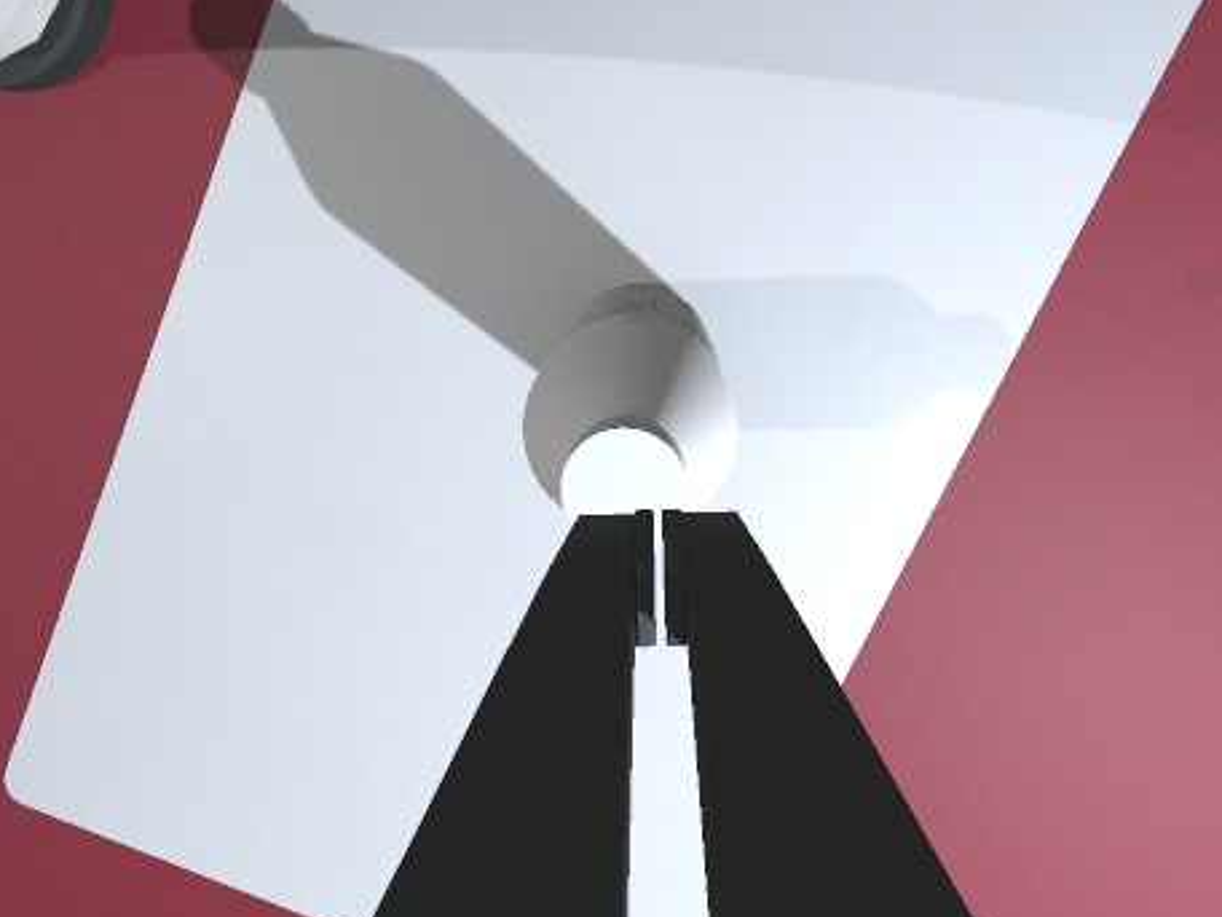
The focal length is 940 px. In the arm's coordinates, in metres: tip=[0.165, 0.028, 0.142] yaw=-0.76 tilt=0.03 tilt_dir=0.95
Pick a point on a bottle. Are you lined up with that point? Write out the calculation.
Bottle: at (639, 387)
Spot straight below the gripper: (655, 358)
Error right in the image ≈ -0.005 m
Error up in the image ≈ -0.005 m
Image right, in the arm's axes = (cos(yaw), sin(yaw)) = (cos(-0.76), sin(-0.76)) = (0.725, -0.689)
Image up, in the arm's axes = (-sin(yaw), cos(yaw)) = (0.689, 0.725)
Move = error right * image right + error up * image up = -0.005 * (0.725, -0.689) + (-0.005) * (0.689, 0.725) = (-0.007, 0.000) m
New position = tip + move = (0.165, 0.028) + (-0.007, 0.000) = (0.158, 0.028) m
Length of the move = sqrt((-0.007)^2 + 0.000^2) = 0.007 m
Lined up (within 0.02 m)? 0.007 < 0.02, so yes
